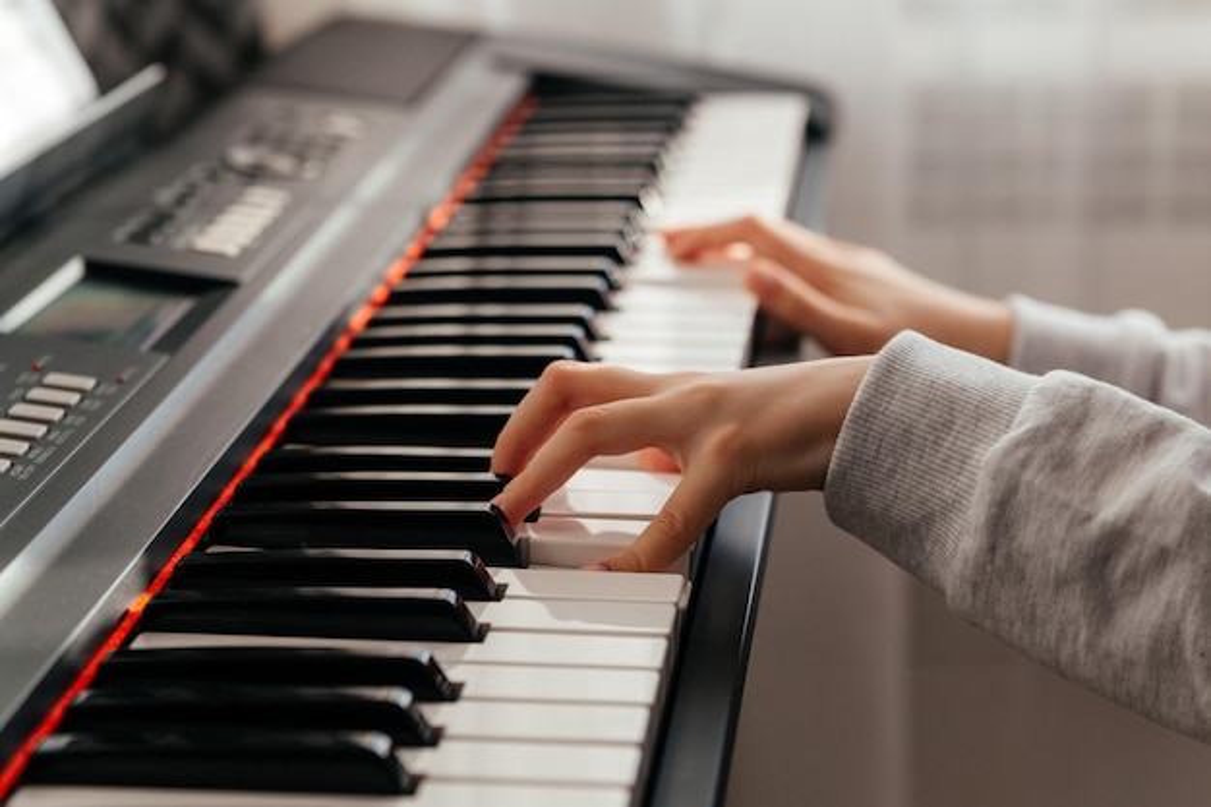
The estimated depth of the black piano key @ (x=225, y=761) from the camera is 57 centimetres.
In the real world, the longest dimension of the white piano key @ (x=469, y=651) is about 14 centimetres.
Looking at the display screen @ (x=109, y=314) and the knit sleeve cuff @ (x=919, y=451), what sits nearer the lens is the knit sleeve cuff.
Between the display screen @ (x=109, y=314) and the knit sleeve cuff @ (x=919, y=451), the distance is 27 centimetres.
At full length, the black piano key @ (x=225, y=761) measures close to 9 centimetres.
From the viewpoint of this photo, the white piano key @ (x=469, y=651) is 62 centimetres away.
